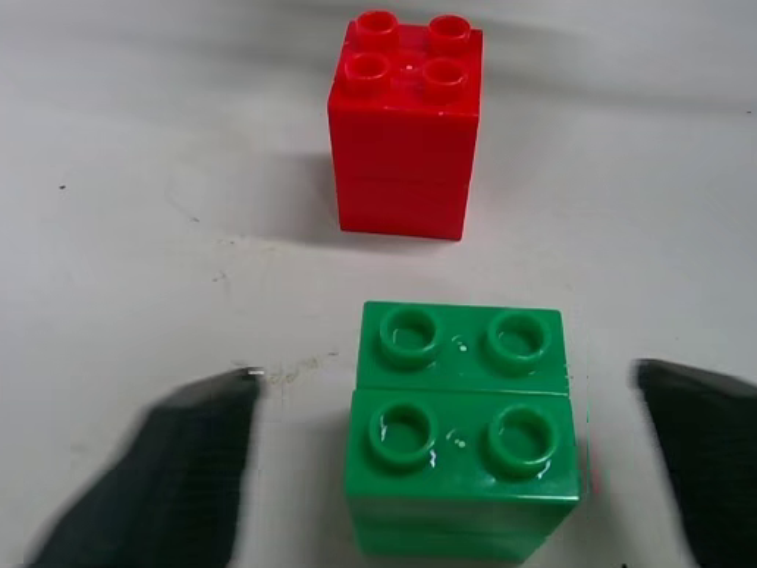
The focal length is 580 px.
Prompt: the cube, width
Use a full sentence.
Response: The physical width of the cube comes out to 1.3 inches.

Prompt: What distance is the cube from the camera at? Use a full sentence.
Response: The z-distance from the camera to the cube is 3.2 inches.

